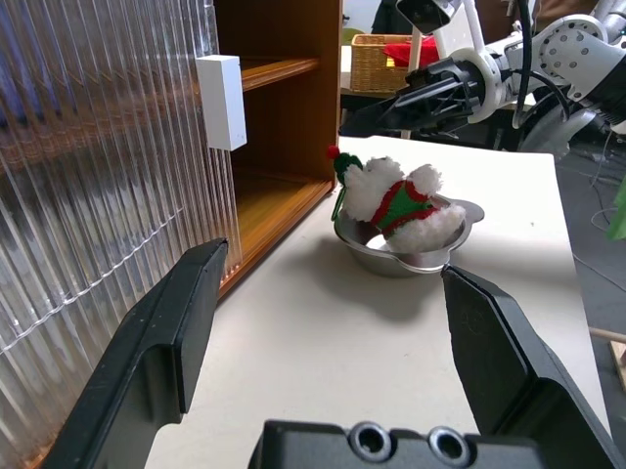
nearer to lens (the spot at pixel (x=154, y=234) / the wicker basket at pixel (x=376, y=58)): spot at pixel (x=154, y=234)
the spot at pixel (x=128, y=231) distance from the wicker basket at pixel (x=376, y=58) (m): 0.877
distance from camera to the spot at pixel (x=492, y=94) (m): 0.321
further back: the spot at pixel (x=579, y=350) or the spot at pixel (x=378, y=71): spot at pixel (x=378, y=71)
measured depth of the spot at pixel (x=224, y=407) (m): 0.239
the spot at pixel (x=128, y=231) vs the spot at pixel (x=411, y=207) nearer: spot at pixel (x=128, y=231)
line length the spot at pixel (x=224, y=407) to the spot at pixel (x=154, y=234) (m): 0.116
